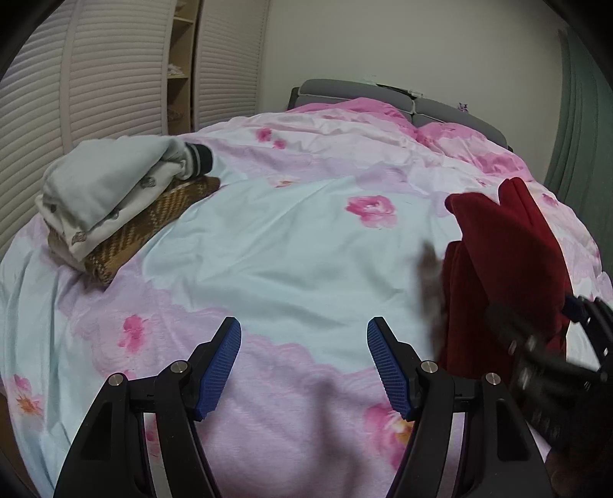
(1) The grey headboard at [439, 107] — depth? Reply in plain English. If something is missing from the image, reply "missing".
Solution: Estimated at 132.9cm.
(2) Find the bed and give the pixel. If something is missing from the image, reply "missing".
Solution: [291, 237]
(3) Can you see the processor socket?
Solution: No.
